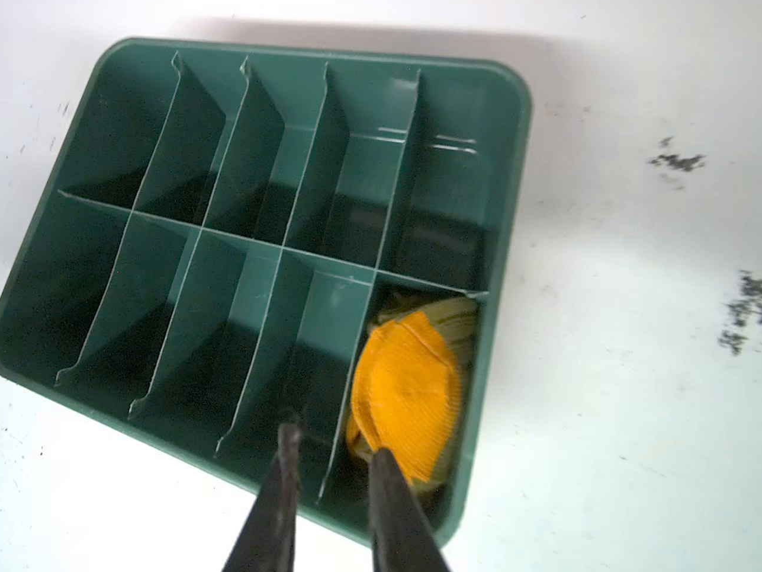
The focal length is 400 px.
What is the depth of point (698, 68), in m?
0.273
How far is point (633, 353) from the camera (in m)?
0.242
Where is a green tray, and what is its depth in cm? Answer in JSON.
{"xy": [270, 185], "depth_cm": 33.4}
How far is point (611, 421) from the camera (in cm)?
23.6
